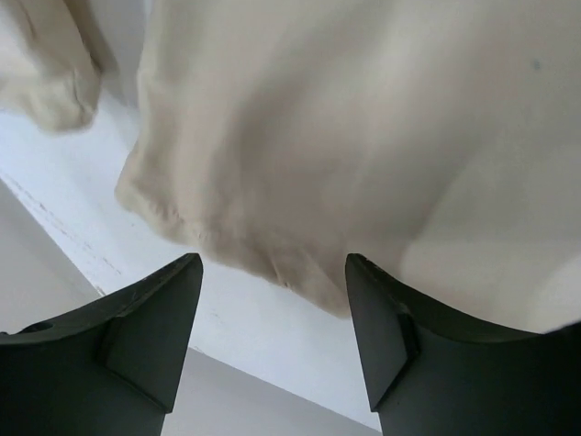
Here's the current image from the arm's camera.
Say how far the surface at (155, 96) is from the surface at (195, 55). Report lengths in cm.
2.4 cm.
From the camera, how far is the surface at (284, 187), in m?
0.143 m.
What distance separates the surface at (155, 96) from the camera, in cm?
12.7 cm.
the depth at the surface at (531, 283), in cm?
13.0 cm.
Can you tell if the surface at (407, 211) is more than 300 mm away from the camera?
No.
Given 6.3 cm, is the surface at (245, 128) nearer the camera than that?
No.
